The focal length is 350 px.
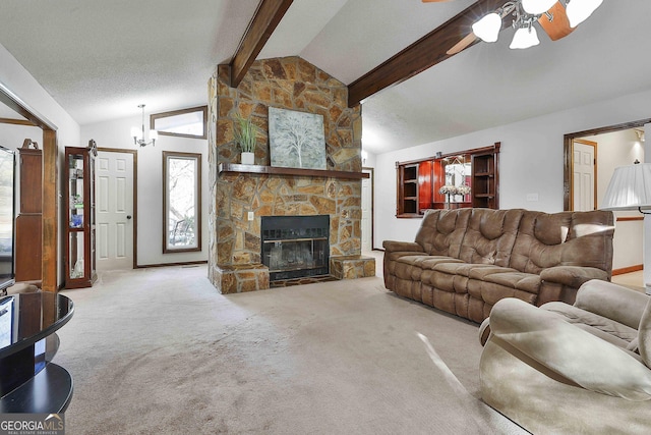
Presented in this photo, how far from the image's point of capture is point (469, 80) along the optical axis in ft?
15.5

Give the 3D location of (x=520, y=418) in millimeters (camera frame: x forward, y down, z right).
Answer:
(1615, 920, 894)

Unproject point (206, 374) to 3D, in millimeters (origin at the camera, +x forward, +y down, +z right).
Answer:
(2152, 959, -725)

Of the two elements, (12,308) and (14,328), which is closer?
(14,328)

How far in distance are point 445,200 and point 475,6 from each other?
428 cm

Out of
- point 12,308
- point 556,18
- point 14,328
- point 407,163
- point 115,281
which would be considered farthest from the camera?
point 407,163

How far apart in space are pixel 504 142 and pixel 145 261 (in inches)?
246

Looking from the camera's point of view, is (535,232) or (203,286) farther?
(203,286)

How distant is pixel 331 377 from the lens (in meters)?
2.12

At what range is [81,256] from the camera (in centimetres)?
493

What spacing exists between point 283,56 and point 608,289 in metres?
4.60

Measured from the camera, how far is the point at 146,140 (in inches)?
234

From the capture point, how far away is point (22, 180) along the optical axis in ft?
13.5

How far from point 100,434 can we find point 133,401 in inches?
10.6

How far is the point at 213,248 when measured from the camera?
15.8 feet

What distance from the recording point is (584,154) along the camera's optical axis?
5.27m

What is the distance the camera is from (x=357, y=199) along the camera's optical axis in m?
5.47

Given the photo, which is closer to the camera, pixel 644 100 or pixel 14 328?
pixel 14 328

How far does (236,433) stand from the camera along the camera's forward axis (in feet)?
5.22

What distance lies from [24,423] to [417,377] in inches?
73.3

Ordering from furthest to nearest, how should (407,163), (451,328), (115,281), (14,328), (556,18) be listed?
(407,163) → (115,281) → (451,328) → (556,18) → (14,328)

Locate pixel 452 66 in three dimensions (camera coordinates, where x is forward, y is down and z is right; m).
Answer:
(4.53, -1.94, 1.63)

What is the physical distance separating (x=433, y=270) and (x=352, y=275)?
1.78 meters
